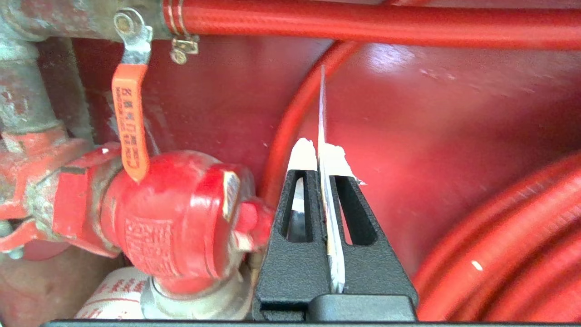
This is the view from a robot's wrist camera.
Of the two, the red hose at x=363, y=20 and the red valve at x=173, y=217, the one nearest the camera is the red hose.
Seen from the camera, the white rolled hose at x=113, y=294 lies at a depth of 31.6cm.
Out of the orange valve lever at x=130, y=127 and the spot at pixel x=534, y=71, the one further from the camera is the spot at pixel x=534, y=71.
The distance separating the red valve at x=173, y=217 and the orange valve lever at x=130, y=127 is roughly 6.6cm.
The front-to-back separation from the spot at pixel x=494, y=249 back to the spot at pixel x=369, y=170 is 9.6cm.
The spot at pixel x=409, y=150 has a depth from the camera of 26.6cm.
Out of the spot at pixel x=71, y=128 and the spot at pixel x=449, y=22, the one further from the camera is the spot at pixel x=71, y=128.
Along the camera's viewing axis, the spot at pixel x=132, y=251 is 20.8cm out.
